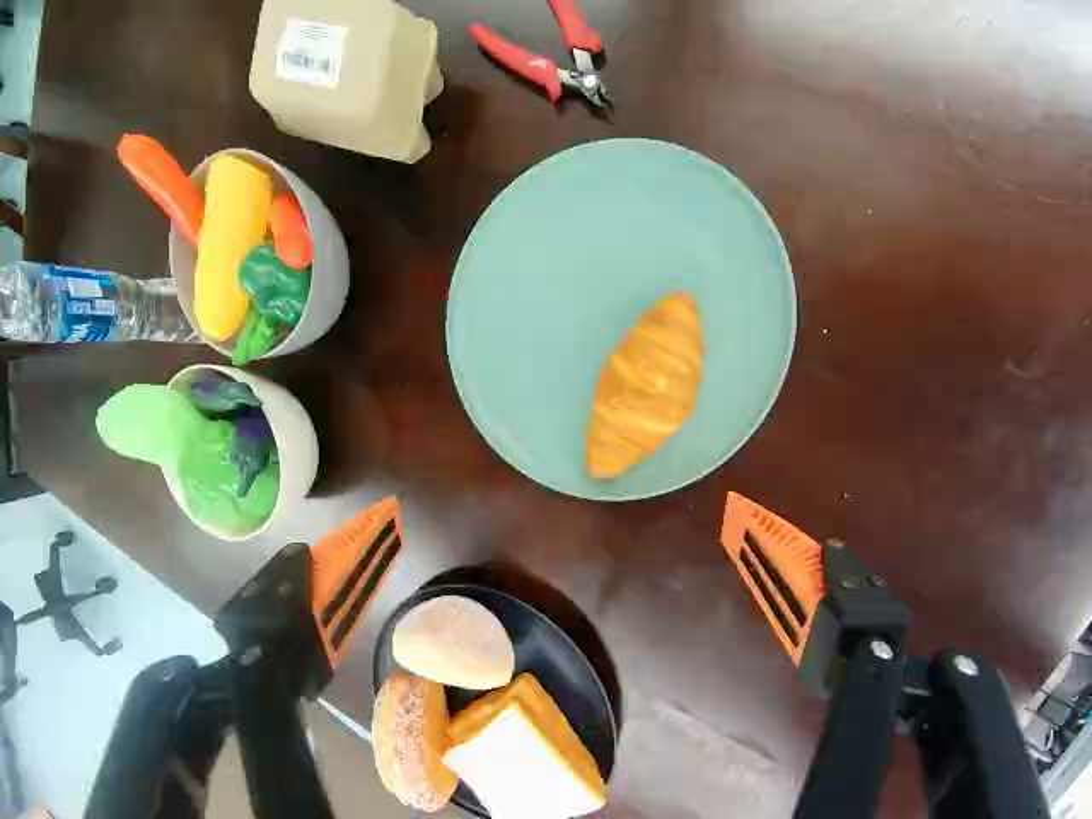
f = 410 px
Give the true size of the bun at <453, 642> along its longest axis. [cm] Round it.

Maybe 11 cm.

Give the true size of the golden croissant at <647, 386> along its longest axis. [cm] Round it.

Maybe 12 cm.

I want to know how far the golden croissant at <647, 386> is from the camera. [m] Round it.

Roughly 0.27 m.

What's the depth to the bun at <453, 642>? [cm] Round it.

Somewhere near 34 cm.

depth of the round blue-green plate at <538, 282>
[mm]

It's about 316 mm away.

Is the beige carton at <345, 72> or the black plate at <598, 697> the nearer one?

Pretty sure it's the beige carton.

